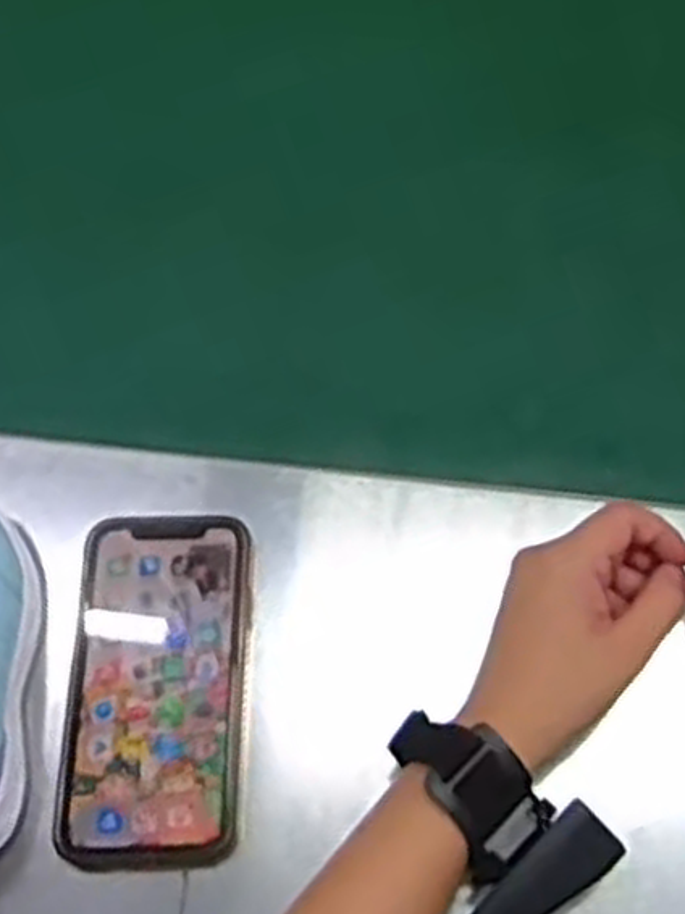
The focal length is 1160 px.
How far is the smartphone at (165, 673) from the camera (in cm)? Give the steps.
Opposite edges: (165, 516), (142, 870)
Real span across the line of sight ≈ 16.1 cm
Span in the image = √((165 - 142)² + (870 - 516)²) = 355 px
Depth = focal length × real span / span in the image = 1160 × 16.1 / 355 = 52.6 cm
